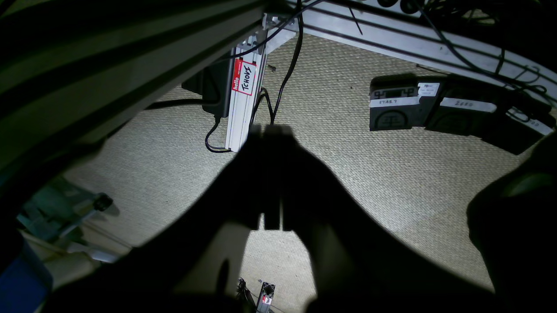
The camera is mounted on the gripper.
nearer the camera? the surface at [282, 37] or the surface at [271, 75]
The surface at [282, 37]
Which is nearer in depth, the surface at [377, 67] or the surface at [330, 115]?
The surface at [377, 67]
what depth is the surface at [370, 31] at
43.2 cm
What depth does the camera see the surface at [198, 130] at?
77.2 cm
